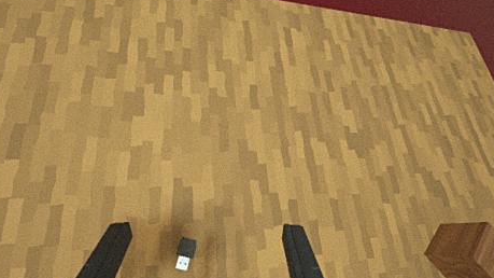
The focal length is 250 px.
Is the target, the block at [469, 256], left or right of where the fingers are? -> Looks like right.
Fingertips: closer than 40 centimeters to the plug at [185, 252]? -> Yep.
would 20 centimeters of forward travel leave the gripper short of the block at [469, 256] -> Nope.
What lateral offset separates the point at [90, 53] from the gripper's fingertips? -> It comes to 17.6 centimeters to the left.
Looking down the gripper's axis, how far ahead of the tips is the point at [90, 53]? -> Approximately 26.7 centimeters.
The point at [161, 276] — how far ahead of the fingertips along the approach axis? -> The point at [161, 276] is 8.7 centimeters ahead.
